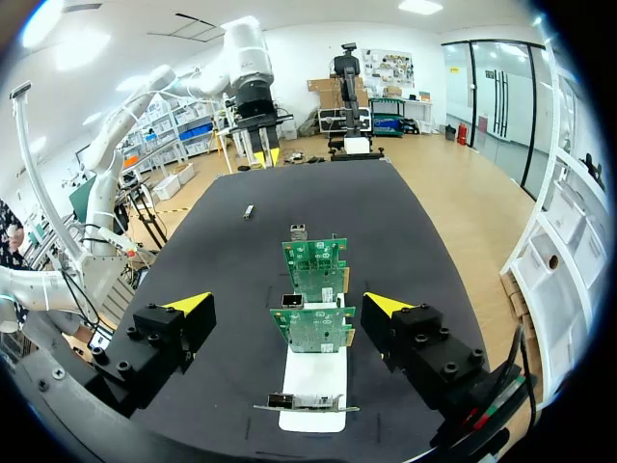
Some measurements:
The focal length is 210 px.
In this image, the depth of point [179, 123] is roughly 3.11 m.
The distance between the lens and point [402, 316] is 0.07 m.
The distance from the camera to point [343, 361] comes out to 0.22 m.
Measured point to point, point [407, 132] and point [169, 206] are 4.31 m apart.
Point [407, 132] sits 3.25 m from the camera.
The distance between the lens and point [397, 138] is 3.07 m.
